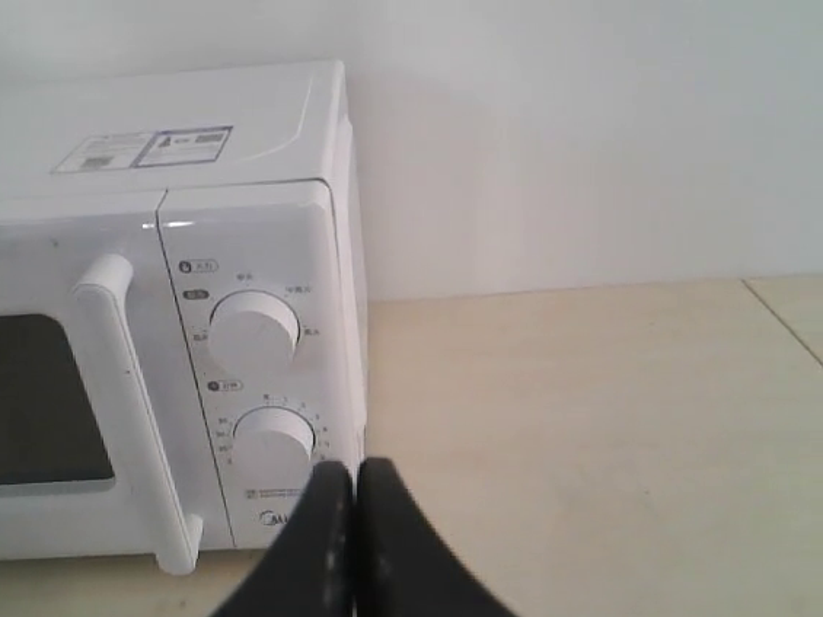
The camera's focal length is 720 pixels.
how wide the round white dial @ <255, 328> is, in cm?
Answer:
approximately 4.4 centimetres
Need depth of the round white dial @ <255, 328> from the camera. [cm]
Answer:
approximately 35.2 centimetres
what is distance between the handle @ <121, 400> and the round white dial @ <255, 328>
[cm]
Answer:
approximately 7.7 centimetres
